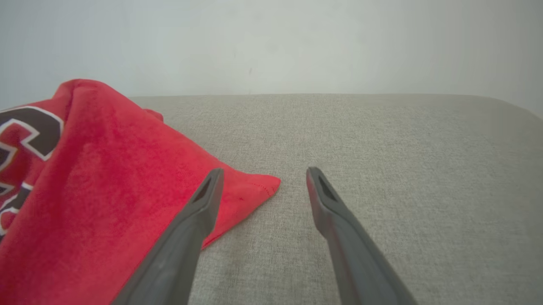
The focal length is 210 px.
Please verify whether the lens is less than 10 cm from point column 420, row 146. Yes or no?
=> no
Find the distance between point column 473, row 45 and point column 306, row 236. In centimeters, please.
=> 51.5
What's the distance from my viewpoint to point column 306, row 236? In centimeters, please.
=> 14.6
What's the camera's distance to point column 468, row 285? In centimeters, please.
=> 11.6
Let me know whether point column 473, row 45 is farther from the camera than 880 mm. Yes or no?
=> no
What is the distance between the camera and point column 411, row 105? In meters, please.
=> 0.278
